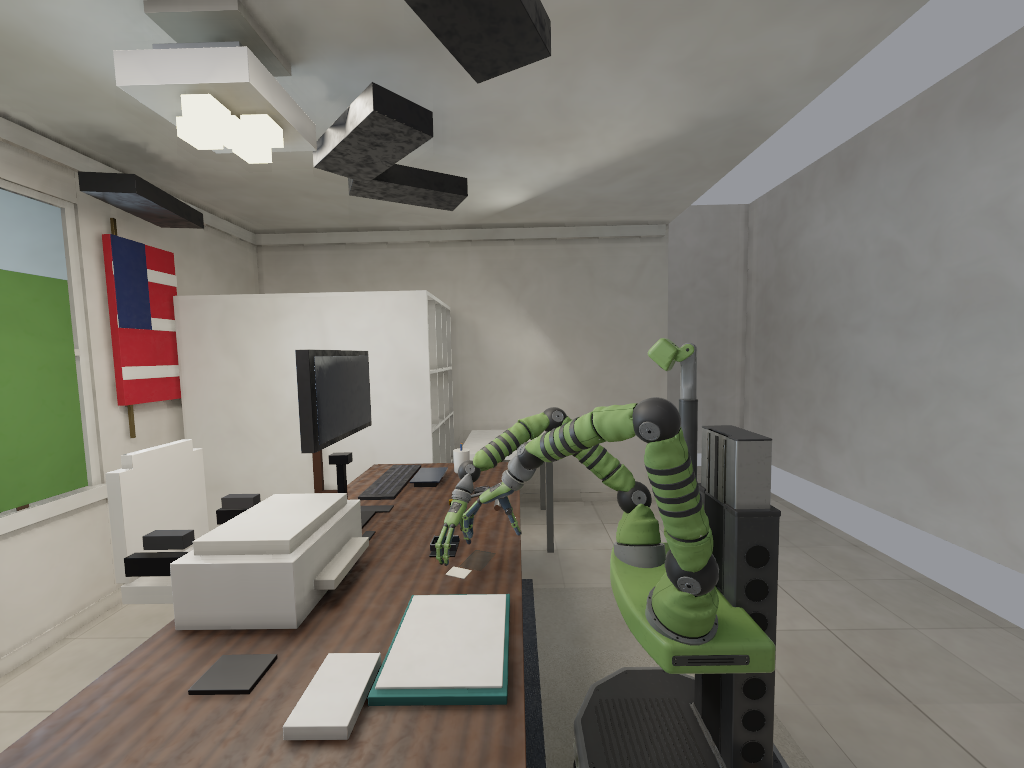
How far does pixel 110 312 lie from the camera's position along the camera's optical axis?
7.956ft

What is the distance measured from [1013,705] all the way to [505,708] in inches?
92.79

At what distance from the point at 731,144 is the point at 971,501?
3072mm

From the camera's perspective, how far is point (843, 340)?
3.956 meters

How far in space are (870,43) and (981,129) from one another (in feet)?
7.235

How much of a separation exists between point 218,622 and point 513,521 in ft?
2.642

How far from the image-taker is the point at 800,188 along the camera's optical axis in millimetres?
4508

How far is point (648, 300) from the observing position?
12.632 ft

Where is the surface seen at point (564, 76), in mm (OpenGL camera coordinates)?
(230, 1349, -1744)

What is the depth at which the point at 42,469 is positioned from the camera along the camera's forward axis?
2.080 m

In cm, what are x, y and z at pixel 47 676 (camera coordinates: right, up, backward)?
(-221.8, -139.7, -189.8)

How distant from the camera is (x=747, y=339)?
5597mm

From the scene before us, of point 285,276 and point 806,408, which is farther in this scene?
point 806,408

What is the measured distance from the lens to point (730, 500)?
3.662 ft

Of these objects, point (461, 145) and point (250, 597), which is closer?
point (250, 597)

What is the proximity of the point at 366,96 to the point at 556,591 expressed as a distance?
269.4cm

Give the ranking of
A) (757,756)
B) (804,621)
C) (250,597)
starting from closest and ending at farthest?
(250,597), (757,756), (804,621)

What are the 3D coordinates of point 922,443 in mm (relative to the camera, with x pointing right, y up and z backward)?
(3308, -480, -3203)

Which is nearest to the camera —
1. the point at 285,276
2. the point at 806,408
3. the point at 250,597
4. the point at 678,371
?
the point at 250,597

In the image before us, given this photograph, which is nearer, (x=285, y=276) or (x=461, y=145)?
(x=461, y=145)

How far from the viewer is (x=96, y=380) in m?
2.366

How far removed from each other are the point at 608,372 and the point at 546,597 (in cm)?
217.8

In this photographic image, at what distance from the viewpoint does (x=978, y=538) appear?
2.825 m
